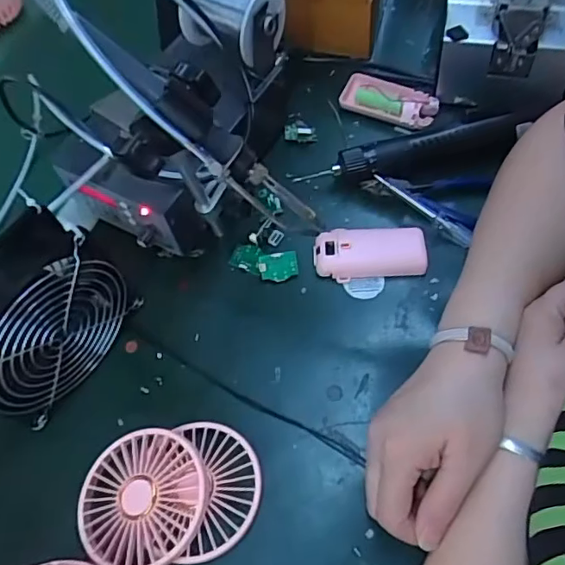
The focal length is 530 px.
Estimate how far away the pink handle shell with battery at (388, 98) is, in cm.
54.6
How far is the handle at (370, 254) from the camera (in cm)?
45.7
